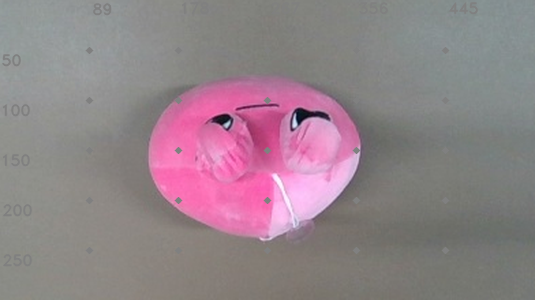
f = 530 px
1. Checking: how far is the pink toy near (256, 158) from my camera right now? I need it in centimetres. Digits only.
42
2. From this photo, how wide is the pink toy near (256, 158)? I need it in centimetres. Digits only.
18
